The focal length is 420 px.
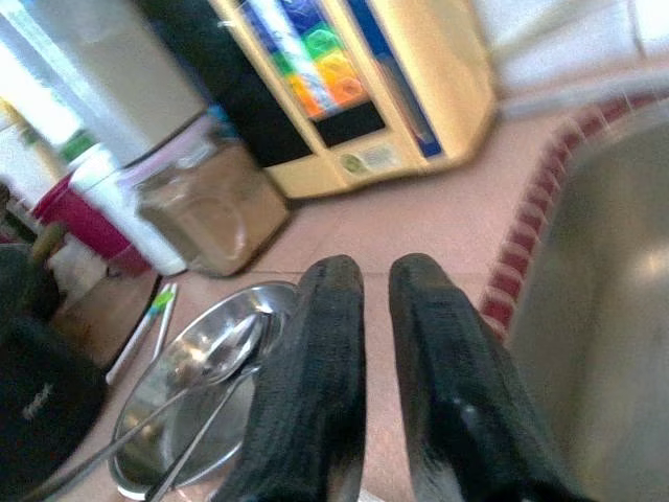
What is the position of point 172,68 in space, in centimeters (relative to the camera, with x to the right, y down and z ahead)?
(-15.7, -17.6, 41.1)

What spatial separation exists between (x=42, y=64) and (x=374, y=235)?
1.103 feet

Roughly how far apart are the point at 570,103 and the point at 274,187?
0.966ft

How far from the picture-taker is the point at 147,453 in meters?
0.266

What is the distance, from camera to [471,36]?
1.179 ft

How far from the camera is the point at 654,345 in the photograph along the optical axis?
1.039 feet

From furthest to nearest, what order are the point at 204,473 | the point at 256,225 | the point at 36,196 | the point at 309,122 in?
1. the point at 36,196
2. the point at 256,225
3. the point at 309,122
4. the point at 204,473

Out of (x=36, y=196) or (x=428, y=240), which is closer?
(x=428, y=240)

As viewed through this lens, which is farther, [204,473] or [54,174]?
[54,174]

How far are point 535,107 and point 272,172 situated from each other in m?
0.262

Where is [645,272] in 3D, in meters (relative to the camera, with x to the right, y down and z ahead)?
(0.259, 0.021, 0.342)

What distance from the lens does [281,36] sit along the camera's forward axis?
321mm

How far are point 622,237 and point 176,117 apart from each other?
16.29 inches

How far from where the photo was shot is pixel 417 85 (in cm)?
30.1

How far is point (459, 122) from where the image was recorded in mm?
323

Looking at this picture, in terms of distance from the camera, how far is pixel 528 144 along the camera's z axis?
1.100 ft

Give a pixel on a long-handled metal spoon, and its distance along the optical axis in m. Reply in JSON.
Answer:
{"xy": [213, 361], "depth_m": 0.326}

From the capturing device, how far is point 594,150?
309 millimetres
